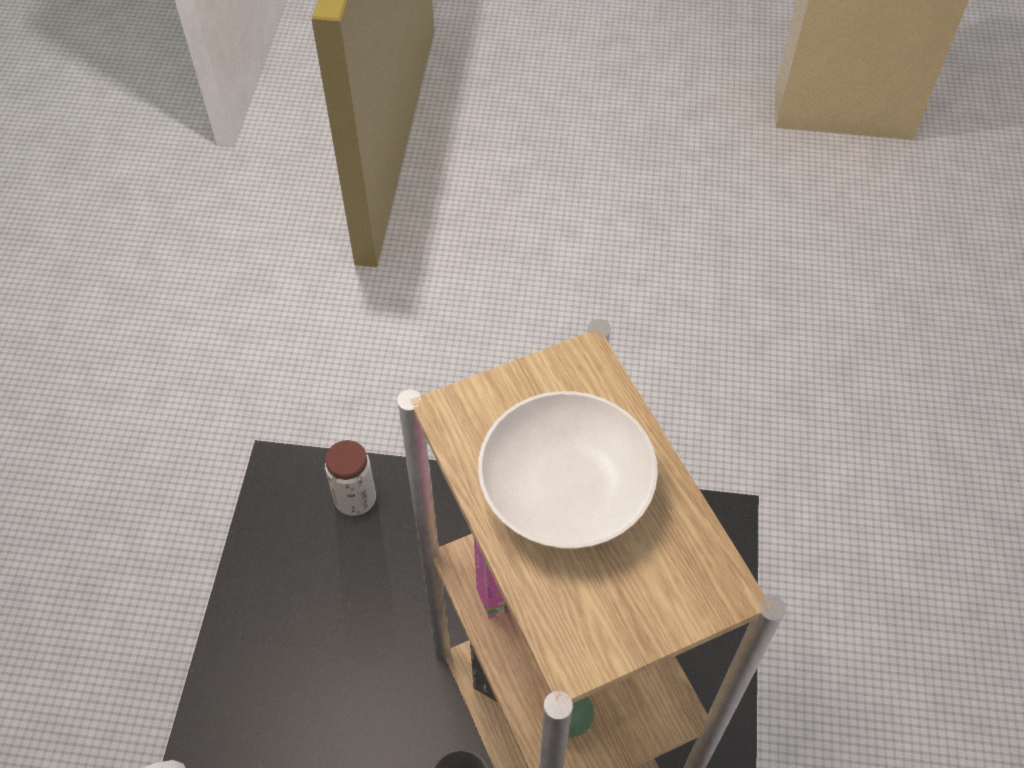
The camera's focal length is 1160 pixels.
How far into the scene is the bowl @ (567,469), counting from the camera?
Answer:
99 centimetres
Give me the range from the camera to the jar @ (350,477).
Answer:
160 centimetres
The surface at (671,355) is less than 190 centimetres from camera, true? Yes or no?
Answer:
No
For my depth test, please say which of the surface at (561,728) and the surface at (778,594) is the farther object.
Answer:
The surface at (778,594)
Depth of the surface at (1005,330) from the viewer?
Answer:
281 centimetres
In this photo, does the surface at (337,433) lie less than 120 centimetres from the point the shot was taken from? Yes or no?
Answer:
No
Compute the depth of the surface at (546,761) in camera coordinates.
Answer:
98 centimetres
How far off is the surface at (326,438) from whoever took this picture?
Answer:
264 centimetres
